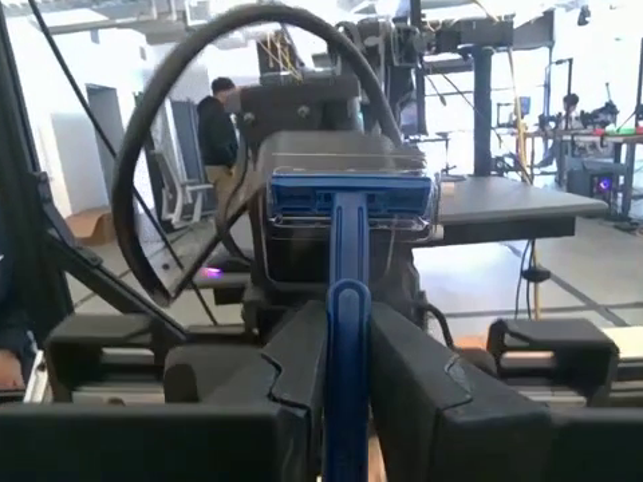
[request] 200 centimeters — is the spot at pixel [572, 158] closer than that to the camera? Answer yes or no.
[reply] no
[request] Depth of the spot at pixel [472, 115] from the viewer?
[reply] about 123.2 centimeters
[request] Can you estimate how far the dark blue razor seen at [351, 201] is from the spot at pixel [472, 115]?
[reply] about 123.1 centimeters
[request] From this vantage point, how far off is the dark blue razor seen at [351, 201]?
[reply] about 12.3 centimeters
